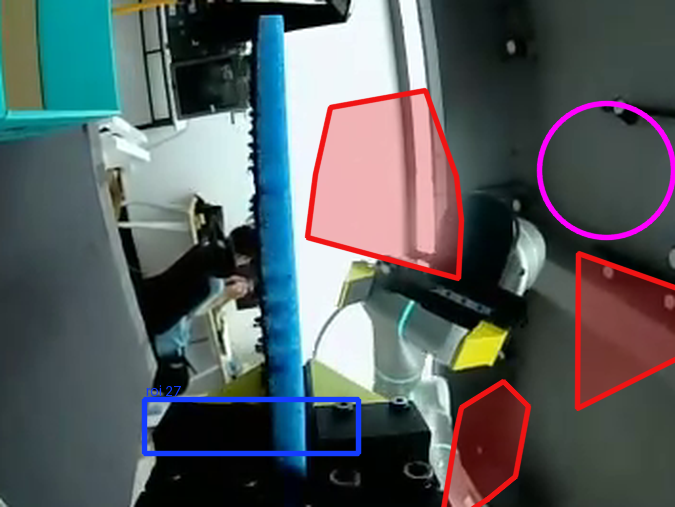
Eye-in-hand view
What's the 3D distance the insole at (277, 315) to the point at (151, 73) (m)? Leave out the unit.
3.15

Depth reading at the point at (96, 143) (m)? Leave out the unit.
0.76

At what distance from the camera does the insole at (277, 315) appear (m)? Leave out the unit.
0.08

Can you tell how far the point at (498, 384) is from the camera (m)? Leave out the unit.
3.89

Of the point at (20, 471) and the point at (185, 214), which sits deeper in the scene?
point at (185, 214)

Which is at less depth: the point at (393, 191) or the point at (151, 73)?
point at (151, 73)

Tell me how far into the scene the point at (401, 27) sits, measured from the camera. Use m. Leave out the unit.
2.93

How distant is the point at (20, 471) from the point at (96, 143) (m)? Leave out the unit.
0.70

